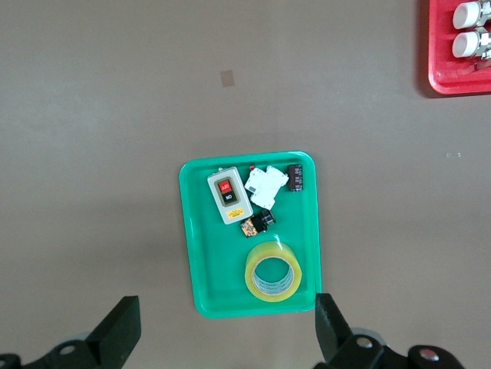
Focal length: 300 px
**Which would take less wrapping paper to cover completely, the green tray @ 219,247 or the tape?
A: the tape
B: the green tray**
A

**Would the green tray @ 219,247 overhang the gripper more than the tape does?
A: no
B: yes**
B

